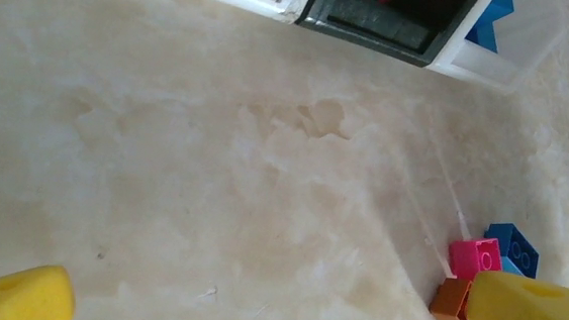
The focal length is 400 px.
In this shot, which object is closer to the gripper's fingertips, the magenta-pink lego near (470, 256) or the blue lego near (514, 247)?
the magenta-pink lego
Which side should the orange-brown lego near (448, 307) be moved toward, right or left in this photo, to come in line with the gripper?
left
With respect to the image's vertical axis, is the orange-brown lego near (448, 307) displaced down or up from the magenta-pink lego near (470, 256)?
down
